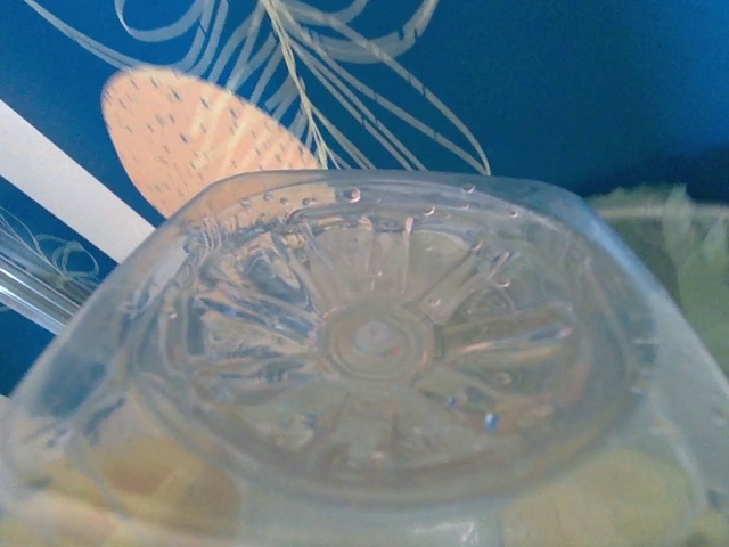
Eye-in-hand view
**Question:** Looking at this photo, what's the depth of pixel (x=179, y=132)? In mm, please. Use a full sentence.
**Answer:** The distance between the camera and pixel (x=179, y=132) comes out to 264 mm.

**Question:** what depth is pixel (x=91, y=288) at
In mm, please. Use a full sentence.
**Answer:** From the lens, pixel (x=91, y=288) is about 563 mm away.

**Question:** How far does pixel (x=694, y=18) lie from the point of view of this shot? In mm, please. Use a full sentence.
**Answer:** The depth of pixel (x=694, y=18) is 135 mm.

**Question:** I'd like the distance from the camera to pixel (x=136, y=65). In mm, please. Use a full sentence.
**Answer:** Pixel (x=136, y=65) sits 234 mm from the camera.

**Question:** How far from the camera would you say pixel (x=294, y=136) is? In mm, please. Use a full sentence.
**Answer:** The distance from the camera to pixel (x=294, y=136) is 233 mm.

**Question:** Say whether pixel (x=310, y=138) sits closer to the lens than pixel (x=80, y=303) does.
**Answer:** Yes

